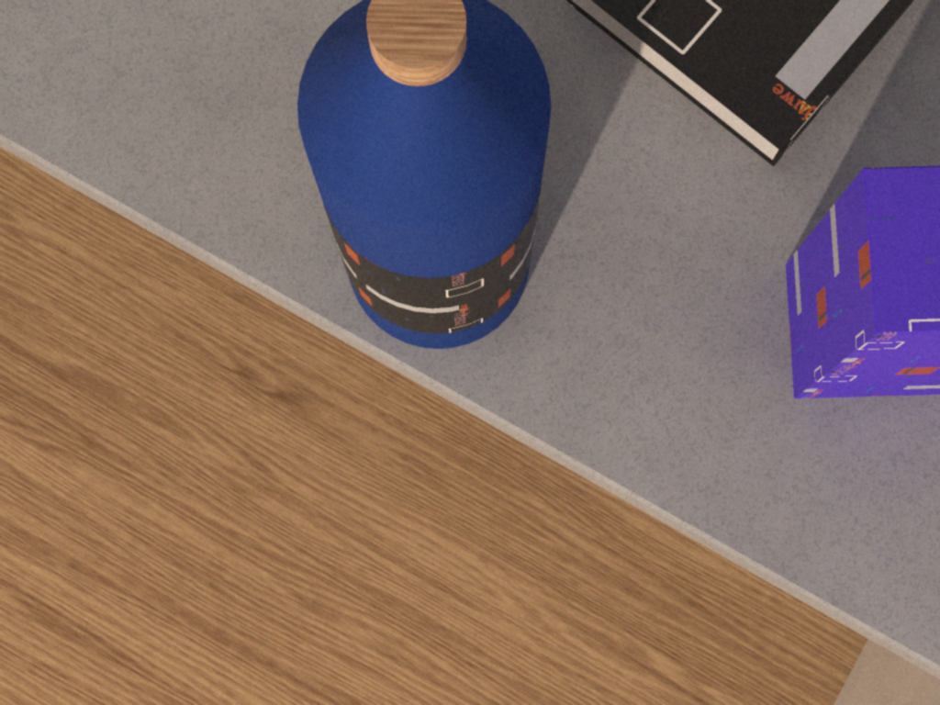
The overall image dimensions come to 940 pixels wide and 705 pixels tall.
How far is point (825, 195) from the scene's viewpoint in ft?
2.663

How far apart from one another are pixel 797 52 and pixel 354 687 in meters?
0.761

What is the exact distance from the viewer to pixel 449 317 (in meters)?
0.725

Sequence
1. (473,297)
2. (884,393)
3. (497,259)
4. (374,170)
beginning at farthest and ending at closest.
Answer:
(884,393)
(473,297)
(497,259)
(374,170)

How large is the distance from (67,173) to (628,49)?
0.925 feet

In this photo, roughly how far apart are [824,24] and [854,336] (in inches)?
7.98

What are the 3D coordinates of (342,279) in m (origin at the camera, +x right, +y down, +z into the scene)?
(-0.061, -0.035, 0.805)

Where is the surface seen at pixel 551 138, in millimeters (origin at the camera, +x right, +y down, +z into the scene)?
(40, -105, 817)

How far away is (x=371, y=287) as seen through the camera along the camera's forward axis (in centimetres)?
70.5

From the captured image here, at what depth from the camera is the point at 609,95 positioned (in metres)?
0.821

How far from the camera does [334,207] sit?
602mm

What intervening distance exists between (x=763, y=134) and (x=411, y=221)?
0.280 meters

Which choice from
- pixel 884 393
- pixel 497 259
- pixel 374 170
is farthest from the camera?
pixel 884 393

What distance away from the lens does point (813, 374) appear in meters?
0.747

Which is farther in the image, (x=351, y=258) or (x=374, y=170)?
(x=351, y=258)

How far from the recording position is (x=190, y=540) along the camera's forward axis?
4.603 ft

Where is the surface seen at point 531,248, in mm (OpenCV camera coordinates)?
(27, -46, 730)

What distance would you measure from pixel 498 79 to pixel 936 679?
72.2cm

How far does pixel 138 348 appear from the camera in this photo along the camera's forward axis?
1432 mm

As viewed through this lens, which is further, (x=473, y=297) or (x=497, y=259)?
(x=473, y=297)

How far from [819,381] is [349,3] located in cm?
29.8

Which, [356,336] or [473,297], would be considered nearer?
[473,297]

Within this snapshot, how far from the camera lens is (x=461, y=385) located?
2.612 ft
